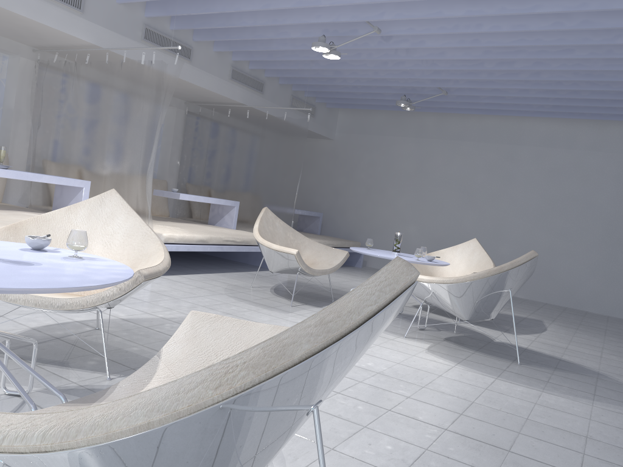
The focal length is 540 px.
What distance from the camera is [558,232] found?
7389 millimetres

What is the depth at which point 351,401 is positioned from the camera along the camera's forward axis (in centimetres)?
237

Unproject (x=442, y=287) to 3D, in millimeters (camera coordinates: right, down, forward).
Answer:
(864, 359, 3555)

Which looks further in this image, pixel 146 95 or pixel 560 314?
pixel 560 314

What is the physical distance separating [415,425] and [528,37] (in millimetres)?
3703

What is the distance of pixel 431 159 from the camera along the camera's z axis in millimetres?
8307

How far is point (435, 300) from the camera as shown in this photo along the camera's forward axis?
370 cm

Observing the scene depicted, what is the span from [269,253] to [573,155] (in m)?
5.01

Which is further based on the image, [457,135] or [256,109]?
[457,135]

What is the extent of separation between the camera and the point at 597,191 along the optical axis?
7.17m

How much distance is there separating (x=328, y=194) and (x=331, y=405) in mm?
7040

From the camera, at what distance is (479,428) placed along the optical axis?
2.28 m

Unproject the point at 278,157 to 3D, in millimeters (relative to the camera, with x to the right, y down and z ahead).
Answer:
(-407, -930, 6622)

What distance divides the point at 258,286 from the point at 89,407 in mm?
4415

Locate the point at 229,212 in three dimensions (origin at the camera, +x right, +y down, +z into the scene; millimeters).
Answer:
(-1035, -266, 6827)

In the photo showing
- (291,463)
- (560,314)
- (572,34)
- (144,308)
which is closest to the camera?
(291,463)

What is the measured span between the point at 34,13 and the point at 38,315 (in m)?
2.82

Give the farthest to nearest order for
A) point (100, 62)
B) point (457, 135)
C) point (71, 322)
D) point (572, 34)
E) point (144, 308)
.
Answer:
point (457, 135), point (100, 62), point (572, 34), point (144, 308), point (71, 322)

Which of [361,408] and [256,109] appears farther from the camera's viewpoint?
[256,109]

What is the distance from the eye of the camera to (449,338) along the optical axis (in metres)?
4.05

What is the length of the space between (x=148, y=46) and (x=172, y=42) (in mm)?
336

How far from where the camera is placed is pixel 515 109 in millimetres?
6961

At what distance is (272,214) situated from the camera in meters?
4.99
